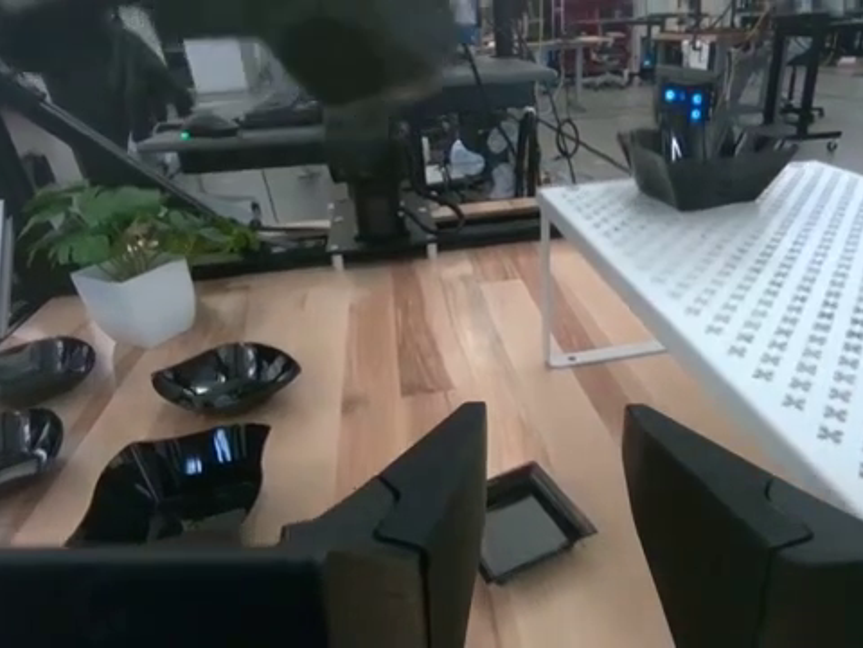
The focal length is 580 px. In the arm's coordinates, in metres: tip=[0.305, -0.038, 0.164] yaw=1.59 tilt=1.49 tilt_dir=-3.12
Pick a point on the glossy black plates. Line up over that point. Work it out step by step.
Glossy black plates: pixel (225, 373)
Spot straight below the gripper: (560, 575)
Gap right in the picture ≈ -0.227 m
Gap up in the picture ≈ 0.290 m
Picture right, in the arm's axes = (cos(yaw), sin(yaw)) = (cos(1.59), sin(1.59)) = (-0.019, 1.000)
Picture up, in the arm's axes = (-sin(yaw), cos(yaw)) = (-1.000, -0.019)
Move = gap right × picture right + gap up × picture up = -0.227 × (-0.019, 1.000) + 0.290 × (-1.000, -0.019) = (-0.286, -0.233) m
New position = tip + move = (0.305, -0.038) + (-0.286, -0.233) = (0.019, -0.271) m
Distance to move = √((-0.286)² + (-0.233)²) = 0.369 m
Lined up to begin with (within 0.02 m)? 0.369 ≥ 0.02, so no
